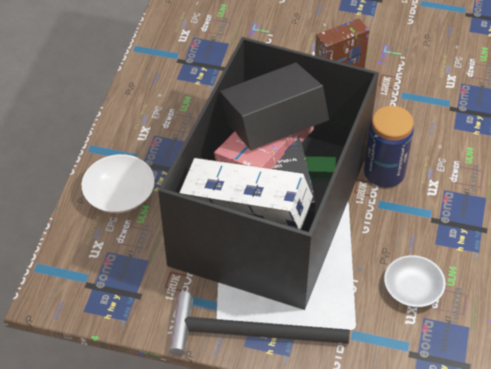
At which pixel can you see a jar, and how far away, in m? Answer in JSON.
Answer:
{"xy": [388, 146], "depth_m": 1.814}

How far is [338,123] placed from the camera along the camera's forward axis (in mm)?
1922

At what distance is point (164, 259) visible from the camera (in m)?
1.81

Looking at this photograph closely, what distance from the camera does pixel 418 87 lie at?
6.807 ft

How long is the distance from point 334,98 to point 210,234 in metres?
0.39

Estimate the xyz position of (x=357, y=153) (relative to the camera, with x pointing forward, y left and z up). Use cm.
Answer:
(182.7, -20.3, 5.6)

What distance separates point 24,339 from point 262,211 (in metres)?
1.02

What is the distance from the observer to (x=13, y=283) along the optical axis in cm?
251.7

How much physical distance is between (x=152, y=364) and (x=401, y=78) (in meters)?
0.89

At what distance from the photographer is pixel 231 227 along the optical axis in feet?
5.36

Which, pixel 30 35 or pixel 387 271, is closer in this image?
pixel 387 271

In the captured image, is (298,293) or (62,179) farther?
(62,179)

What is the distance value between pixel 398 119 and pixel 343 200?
0.577ft

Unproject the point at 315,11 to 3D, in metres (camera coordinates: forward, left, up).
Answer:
(2.218, -0.154, 0.380)

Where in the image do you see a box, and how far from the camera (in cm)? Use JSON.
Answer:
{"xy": [250, 191], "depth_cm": 163.6}

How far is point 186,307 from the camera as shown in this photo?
172.2cm

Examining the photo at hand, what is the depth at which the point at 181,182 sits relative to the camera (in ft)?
5.65

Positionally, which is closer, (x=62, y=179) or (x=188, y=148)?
(x=188, y=148)

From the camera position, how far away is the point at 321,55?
75.85 inches
